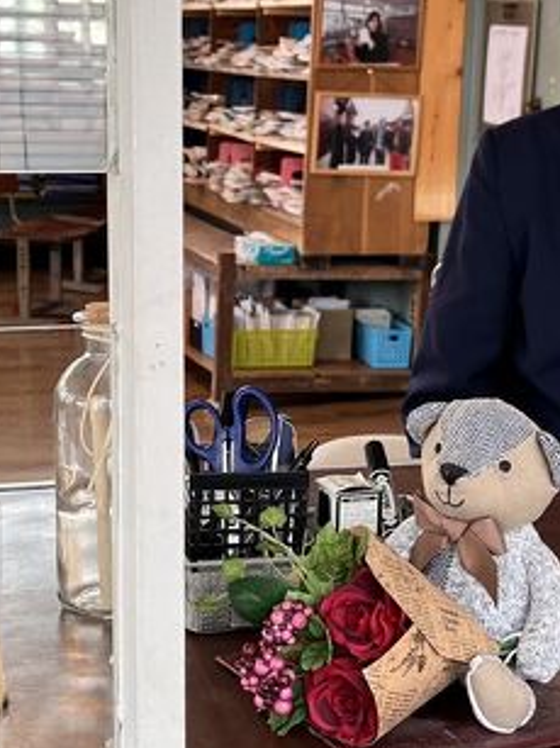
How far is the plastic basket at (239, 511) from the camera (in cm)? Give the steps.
Opposite edges: (184, 517), (309, 517)
Physical size across the view ≈ 10.2 cm
Size in pixels = 309 - 184 = 125 px
Focal length ≈ 1580 px
Distance from the camera = focal length × physical size / size in pixels = 1580 × 10.2 / 125 = 128.9 cm
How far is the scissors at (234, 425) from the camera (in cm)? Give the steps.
Opposite edges: (185, 431), (294, 431)
Physical size across the view ≈ 9.3 cm
Size in pixels = 294 - 185 = 109 px
Distance from the camera = focal length × physical size / size in pixels = 1580 × 9.3 / 109 = 134.8 cm
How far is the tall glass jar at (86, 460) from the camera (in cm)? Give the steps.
Opposite edges: (86, 307), (86, 618)
Physical size across the view ≈ 25.0 cm
Size in pixels = 618 - 307 = 311 px
Distance from the camera = focal length × physical size / size in pixels = 1580 × 25.0 / 311 = 127.0 cm
